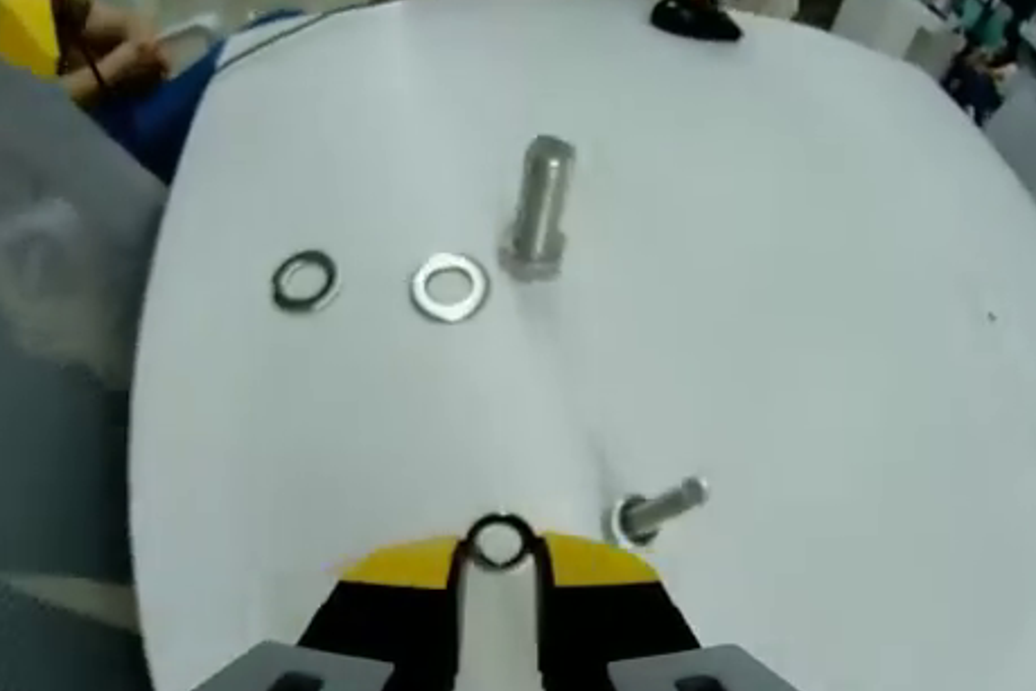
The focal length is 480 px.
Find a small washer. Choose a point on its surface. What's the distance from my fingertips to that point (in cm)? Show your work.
Where the fingertips would meet: at (496, 546), depth ~ 12.5 cm
Small washer: at (443, 263), depth ~ 22.4 cm
Forward = object depth - fingertip depth = 22.4 - 12.5 = 9.9 cm
Right of the fingertips ~ -2.2 cm
Down from the fingertips ~ -9.2 cm
Straight-line distance = sqrt(forward**2 + right**2 + down**2) = sqrt(9.9**2 + (-2.2)**2 + (-9.2)**2) = 13.7 cm
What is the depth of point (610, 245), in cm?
23.4
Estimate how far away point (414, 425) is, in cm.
18.4
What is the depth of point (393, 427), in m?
0.184
